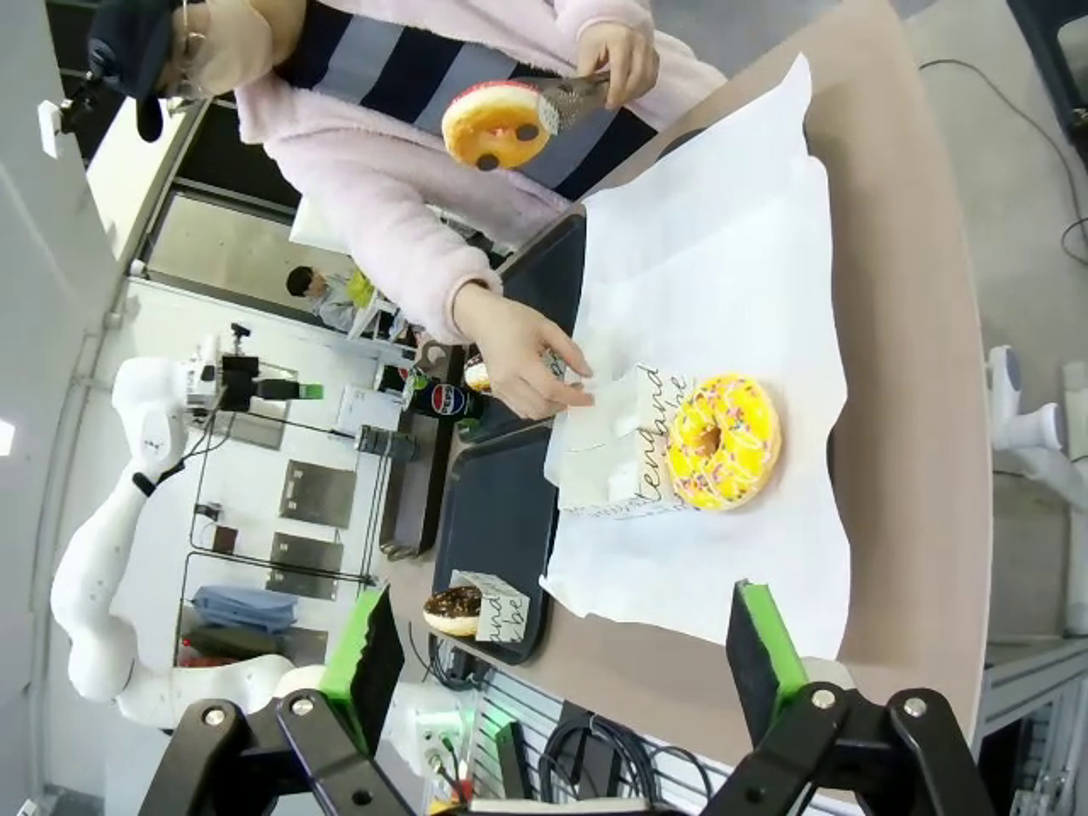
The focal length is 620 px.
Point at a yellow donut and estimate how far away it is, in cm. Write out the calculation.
Position in the image: (723, 434)
Edges: (724, 376), (724, 509)
Apparent size = 509 − 376 = 133 px
Physical size ≈ 8.7 cm
Depth = focal length × physical size ÷ apparent size = 620 × 8.7 ÷ 133 = 40.6 cm
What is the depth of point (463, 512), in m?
0.859
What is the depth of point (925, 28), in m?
1.290
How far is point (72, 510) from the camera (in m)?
3.761
